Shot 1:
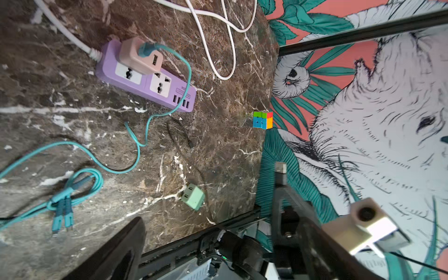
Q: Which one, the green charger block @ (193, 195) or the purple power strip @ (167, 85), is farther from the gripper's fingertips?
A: green charger block
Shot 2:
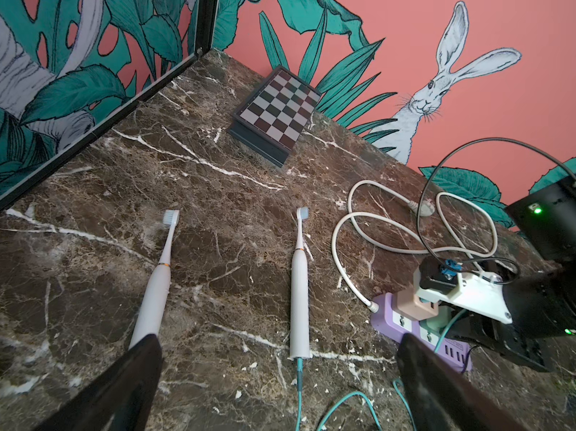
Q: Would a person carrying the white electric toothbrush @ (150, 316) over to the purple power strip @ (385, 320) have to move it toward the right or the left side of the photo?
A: right
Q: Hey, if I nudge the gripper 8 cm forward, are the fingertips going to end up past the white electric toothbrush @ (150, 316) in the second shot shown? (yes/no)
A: No
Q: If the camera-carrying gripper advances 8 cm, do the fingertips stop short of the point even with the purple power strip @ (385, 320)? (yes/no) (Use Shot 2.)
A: Yes
